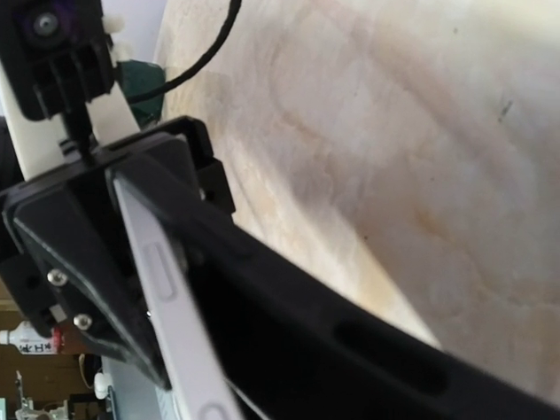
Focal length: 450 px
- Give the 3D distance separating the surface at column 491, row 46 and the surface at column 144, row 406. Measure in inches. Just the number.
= 21.8
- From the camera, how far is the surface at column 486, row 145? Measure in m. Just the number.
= 0.132
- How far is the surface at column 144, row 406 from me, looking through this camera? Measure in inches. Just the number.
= 20.9
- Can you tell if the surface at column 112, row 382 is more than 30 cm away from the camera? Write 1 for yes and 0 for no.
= 1
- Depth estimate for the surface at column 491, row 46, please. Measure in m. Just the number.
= 0.130
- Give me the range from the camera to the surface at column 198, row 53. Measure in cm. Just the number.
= 41.4
